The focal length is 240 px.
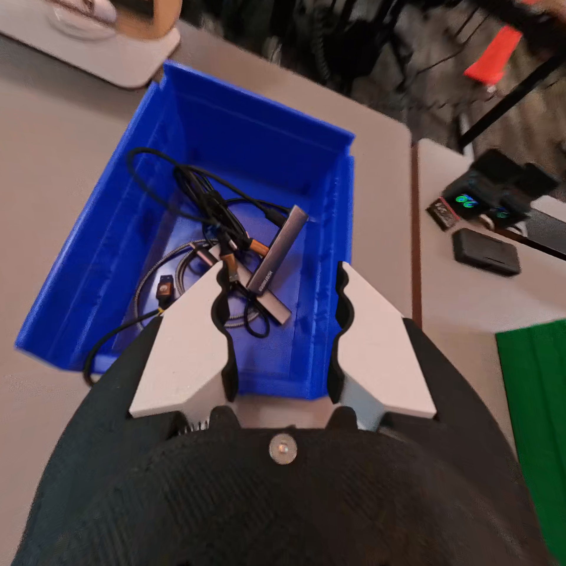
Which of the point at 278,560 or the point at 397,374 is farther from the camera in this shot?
the point at 397,374

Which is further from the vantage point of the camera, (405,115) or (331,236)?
(405,115)

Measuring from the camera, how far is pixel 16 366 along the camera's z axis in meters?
0.21

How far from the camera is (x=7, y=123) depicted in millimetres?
274

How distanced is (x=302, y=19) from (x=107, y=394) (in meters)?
2.64

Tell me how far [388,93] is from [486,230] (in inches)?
76.39

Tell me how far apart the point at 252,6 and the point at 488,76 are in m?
2.18

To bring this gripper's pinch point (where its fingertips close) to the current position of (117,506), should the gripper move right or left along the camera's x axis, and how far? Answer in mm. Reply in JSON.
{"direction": "left", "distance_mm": 29}

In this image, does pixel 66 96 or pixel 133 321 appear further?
pixel 66 96

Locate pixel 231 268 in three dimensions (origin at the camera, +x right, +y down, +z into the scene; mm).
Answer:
(-57, -17, 265)

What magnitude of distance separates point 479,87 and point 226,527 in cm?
347.2

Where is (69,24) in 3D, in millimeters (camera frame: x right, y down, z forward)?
(-293, -356, 326)

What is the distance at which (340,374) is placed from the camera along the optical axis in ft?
0.23

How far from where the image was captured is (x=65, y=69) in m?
0.32

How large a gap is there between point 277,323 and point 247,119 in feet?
0.79

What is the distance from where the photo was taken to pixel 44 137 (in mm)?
281

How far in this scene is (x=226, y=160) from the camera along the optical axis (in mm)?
322

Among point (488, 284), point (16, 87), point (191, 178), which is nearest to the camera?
point (191, 178)

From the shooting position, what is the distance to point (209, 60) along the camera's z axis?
393 mm

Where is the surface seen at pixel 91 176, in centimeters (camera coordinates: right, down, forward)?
(-22.8, -12.6, 28.3)

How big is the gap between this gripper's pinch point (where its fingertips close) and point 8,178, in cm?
33.0

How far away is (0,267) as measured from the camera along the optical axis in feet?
0.76

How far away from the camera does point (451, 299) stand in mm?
384

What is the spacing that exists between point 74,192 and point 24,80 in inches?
6.78

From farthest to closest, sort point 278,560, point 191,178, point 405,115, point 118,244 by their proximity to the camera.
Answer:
point 405,115, point 191,178, point 118,244, point 278,560

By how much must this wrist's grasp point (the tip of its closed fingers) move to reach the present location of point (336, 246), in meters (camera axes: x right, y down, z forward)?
(0.055, -0.024, 0.095)

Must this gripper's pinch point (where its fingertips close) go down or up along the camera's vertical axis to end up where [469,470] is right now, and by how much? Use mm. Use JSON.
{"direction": "down", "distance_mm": 54}
